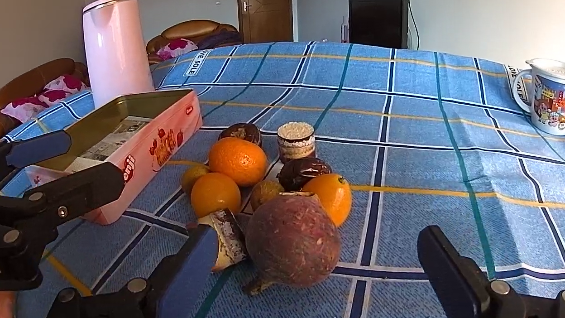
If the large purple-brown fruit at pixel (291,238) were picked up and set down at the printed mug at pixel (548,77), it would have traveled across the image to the right.
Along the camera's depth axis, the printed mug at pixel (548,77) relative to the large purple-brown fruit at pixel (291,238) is farther.
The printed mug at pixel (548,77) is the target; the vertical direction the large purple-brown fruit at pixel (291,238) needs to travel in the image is up.
